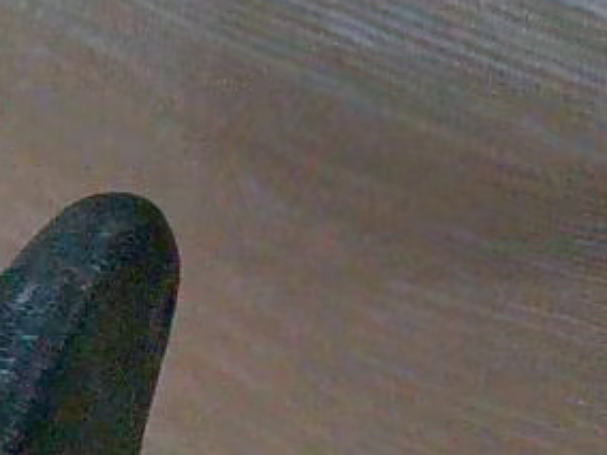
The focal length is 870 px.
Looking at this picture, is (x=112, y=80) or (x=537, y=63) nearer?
(x=537, y=63)

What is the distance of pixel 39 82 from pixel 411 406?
0.074m

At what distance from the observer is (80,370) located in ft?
0.232

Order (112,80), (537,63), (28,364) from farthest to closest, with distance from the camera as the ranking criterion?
(112,80)
(537,63)
(28,364)

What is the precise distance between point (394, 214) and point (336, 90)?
0.019 meters

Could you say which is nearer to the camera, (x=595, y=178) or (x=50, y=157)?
(x=595, y=178)

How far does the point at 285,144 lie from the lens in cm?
11.0

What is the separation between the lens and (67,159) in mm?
128

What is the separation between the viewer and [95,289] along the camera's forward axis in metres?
0.076

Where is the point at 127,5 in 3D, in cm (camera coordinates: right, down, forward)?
(-2.2, -2.8, 10.6)

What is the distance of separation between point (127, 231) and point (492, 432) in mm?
73

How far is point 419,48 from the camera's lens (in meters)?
0.094

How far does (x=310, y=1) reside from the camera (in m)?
0.096

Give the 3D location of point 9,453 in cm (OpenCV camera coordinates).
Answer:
(-2.0, 1.6, 6.2)

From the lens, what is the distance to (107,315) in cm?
7.8

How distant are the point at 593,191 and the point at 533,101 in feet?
0.045

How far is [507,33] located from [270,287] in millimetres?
57

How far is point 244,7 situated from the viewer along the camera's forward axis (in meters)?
0.099

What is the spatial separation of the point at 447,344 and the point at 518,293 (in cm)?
1.6

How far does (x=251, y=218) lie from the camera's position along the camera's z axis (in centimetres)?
12.2

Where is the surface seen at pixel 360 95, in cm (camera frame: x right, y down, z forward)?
(0.7, -1.6, 10.1)

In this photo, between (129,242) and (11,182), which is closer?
(129,242)

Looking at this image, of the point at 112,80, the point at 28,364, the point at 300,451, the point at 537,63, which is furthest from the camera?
the point at 300,451
